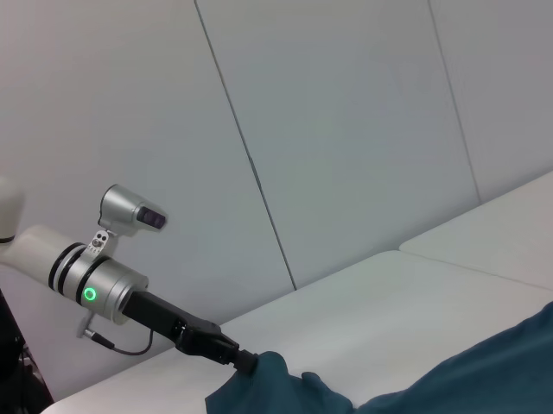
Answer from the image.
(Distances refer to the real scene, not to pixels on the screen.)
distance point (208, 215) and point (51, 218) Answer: About 22.1cm.
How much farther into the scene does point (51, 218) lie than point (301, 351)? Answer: 9.7cm.
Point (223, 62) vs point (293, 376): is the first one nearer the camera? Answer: no
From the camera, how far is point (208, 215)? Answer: About 81.1cm from the camera.
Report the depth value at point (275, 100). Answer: That's 82.6cm.
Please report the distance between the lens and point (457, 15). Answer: Its depth is about 91.0cm.
